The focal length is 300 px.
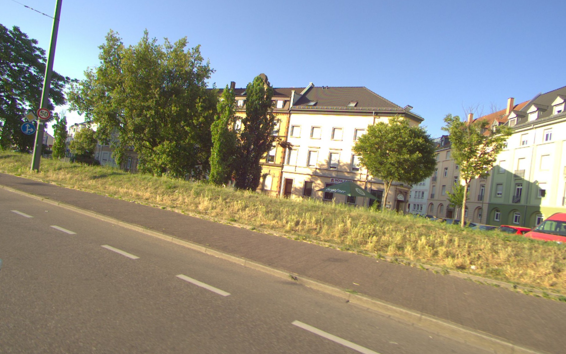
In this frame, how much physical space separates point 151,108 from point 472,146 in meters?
20.3

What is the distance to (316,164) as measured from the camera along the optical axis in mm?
35965

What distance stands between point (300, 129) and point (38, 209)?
102 ft

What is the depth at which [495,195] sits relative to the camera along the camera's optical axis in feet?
142

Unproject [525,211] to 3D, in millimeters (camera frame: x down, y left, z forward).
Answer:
(4145, -30434, 37515)

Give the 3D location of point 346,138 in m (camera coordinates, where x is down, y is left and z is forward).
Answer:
(-4.30, -7.31, 34.78)

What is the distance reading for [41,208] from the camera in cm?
834

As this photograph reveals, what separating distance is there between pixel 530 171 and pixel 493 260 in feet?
132

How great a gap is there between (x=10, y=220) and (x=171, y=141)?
18.0m

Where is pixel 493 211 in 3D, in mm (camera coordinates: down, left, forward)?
(4882, -30475, 43305)

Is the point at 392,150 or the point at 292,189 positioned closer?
the point at 392,150

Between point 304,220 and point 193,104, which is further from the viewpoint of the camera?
point 193,104

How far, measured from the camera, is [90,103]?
2406cm

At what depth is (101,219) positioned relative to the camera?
7.87m

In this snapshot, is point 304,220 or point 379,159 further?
point 379,159

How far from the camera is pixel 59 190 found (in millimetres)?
12357

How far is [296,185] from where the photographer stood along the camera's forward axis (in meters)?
36.7

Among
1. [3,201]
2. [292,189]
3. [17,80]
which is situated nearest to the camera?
[3,201]

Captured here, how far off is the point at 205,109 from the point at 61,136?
17.0m

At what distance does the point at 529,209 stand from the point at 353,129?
24446mm

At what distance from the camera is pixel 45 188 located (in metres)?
12.4

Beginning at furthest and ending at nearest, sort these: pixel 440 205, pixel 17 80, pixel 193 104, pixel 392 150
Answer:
pixel 440 205
pixel 17 80
pixel 193 104
pixel 392 150

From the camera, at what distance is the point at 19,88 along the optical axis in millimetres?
42207
